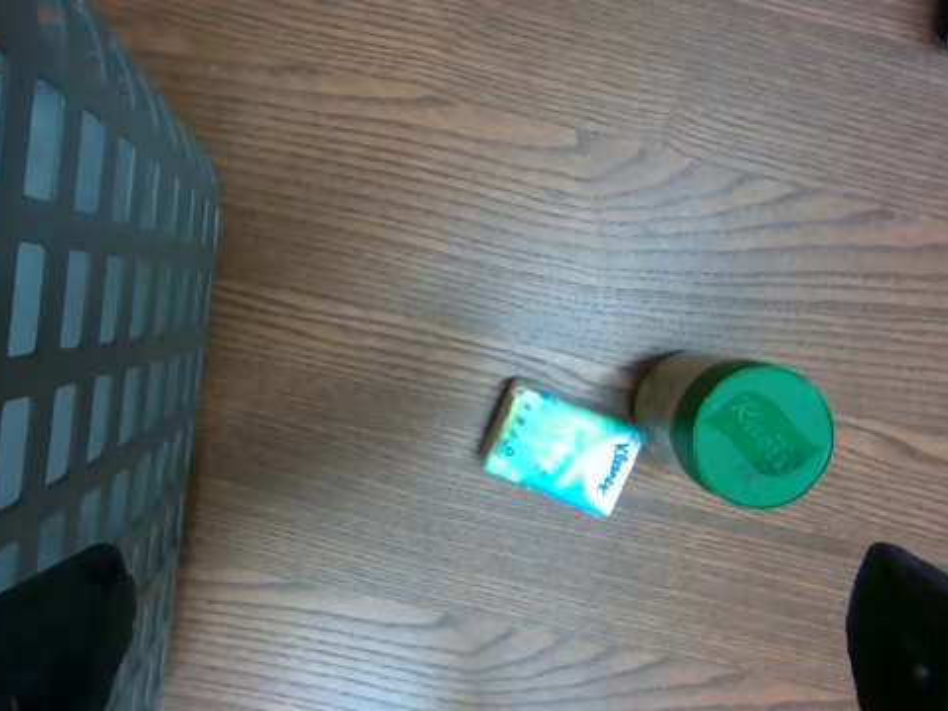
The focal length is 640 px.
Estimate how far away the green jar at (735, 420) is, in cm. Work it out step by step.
Actual span ≈ 6.0 cm
Opposite edges: (712, 491), (755, 362)
Apparent span = sqrt((755 - 712)^2 + (491 - 362)^2) = 136 px
Distance = focal length * actual span / apparent span = 640 * 6.0 / 136 = 28.2 cm
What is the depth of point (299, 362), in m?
0.359
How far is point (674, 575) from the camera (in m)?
0.375
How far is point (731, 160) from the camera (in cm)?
35.8
